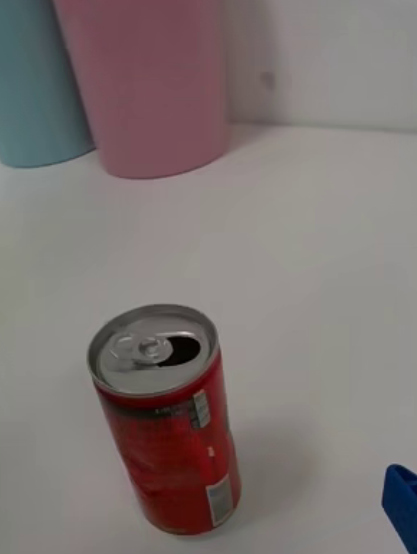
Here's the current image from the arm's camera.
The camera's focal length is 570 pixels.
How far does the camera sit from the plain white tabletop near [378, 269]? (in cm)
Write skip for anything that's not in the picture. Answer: 41.5 centimeters.
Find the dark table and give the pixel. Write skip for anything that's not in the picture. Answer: skip
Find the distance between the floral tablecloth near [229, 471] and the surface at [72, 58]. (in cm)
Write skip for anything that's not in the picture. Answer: skip
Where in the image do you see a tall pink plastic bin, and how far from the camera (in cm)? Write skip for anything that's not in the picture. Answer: [140, 46], 52.0 centimeters
